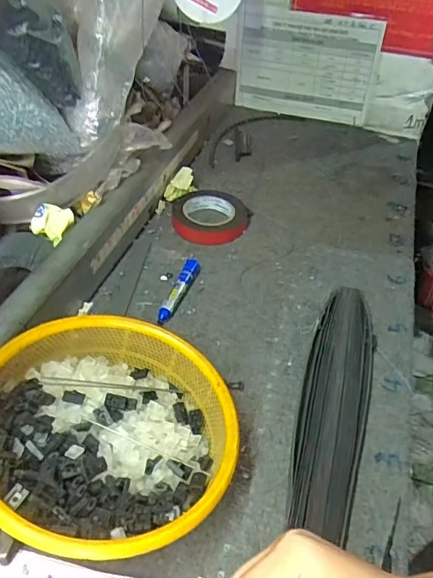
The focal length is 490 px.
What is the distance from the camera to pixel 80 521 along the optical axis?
38.0 cm

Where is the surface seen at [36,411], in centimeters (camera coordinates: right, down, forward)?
(-16.5, 11.2, 45.4)

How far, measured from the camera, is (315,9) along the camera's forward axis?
113.3cm

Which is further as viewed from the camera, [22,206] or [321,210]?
[321,210]

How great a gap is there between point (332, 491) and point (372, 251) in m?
0.428

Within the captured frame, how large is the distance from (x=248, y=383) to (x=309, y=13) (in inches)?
37.03

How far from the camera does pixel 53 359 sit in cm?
52.1

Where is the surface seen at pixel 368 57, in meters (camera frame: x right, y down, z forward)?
(0.332, -0.504, 1.076)

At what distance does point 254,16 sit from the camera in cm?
119.0

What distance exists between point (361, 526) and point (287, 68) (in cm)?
104.3

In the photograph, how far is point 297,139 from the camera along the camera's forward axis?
1112mm

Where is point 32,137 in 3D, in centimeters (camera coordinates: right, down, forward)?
(-22.6, -18.6, 60.5)

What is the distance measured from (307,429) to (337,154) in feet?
2.254

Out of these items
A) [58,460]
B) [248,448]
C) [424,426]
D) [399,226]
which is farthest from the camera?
[424,426]

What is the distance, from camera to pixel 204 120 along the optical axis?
1144 millimetres

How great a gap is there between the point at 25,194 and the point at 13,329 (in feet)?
0.673

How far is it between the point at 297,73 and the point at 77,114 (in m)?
0.710

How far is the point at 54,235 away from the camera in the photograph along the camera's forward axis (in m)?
0.650

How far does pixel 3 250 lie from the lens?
0.625 m

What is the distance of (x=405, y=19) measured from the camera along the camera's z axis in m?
0.955

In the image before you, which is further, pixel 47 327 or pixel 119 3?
pixel 119 3

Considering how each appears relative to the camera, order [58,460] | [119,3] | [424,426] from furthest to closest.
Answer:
[424,426] → [119,3] → [58,460]

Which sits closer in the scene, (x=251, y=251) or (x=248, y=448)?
(x=248, y=448)
